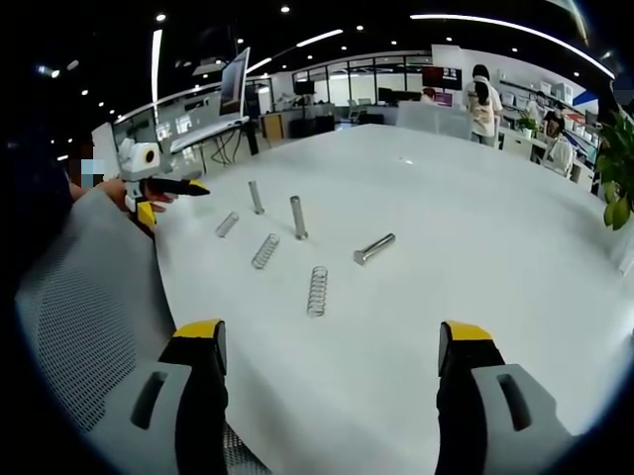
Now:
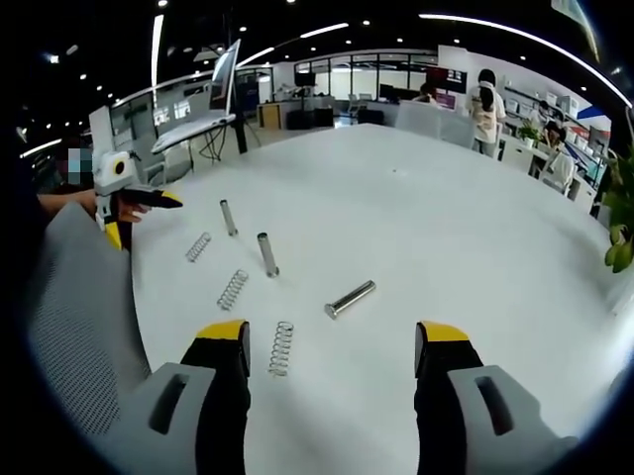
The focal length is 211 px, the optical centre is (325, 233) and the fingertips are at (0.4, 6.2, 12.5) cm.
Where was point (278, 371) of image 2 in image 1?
[316, 311]
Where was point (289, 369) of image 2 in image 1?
[326, 308]
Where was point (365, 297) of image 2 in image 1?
[388, 246]
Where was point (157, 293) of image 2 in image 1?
[185, 269]
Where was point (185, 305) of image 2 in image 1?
[218, 270]
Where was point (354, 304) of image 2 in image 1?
[378, 252]
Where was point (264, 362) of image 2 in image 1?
[303, 305]
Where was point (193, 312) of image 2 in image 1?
[227, 274]
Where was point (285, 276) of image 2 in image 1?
[314, 238]
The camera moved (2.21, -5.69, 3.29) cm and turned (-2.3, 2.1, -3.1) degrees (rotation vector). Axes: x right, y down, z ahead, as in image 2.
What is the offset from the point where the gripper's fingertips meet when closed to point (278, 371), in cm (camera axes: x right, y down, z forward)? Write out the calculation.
In image 1: (316, 311)
Lens distortion: too large to triangulate
Estimated depth ~ 15.1 cm
Right of the camera ~ -4.1 cm
Down from the camera ~ 12.1 cm
From the fingertips = (right, down, depth) - fingertips = (-4.1, 12.1, 15.1) - (0.4, 6.2, 12.5) = (-4.5, 5.9, 2.6) cm
Between the fingers? no
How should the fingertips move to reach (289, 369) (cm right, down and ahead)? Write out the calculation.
In image 1: (326, 308)
Lens distortion: too large to triangulate
Estimated depth ~ 15.3 cm
Right of the camera ~ -3.1 cm
Down from the camera ~ 11.9 cm
From the fingertips = (right, down, depth) - fingertips = (-3.1, 11.9, 15.3) - (0.4, 6.2, 12.5) = (-3.5, 5.7, 2.8) cm
Between the fingers? no
